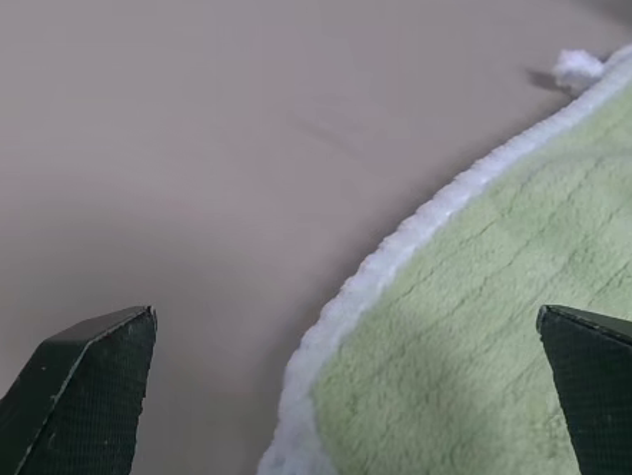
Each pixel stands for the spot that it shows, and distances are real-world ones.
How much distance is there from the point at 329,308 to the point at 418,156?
3.21 inches

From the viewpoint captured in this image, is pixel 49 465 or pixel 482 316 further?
pixel 482 316

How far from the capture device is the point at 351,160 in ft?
0.614

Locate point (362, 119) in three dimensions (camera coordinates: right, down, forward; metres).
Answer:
(0.016, -0.040, 0.199)

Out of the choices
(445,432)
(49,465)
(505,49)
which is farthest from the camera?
(505,49)

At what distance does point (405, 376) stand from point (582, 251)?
6.5 cm

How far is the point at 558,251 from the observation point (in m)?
0.152

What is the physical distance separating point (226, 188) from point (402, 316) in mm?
73

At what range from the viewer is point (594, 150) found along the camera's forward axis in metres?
0.179

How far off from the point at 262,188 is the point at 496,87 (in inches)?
4.08

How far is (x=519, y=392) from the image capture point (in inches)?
4.88

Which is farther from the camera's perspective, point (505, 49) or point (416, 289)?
point (505, 49)

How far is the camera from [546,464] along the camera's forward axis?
0.113 m

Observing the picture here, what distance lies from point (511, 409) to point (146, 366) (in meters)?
0.077

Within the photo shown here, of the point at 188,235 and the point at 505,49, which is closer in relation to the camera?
the point at 188,235

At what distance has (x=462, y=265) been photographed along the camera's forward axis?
145mm

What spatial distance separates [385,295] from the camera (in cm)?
13.5

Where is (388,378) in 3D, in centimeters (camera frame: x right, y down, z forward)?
(1.6, 3.1, 12.2)

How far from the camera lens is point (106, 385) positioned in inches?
3.06

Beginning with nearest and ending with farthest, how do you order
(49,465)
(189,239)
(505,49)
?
(49,465) < (189,239) < (505,49)

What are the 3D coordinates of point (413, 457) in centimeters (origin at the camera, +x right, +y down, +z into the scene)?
(2.0, 4.4, 11.1)

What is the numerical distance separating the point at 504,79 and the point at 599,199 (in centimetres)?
8.0

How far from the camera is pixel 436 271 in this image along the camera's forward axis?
0.143 m
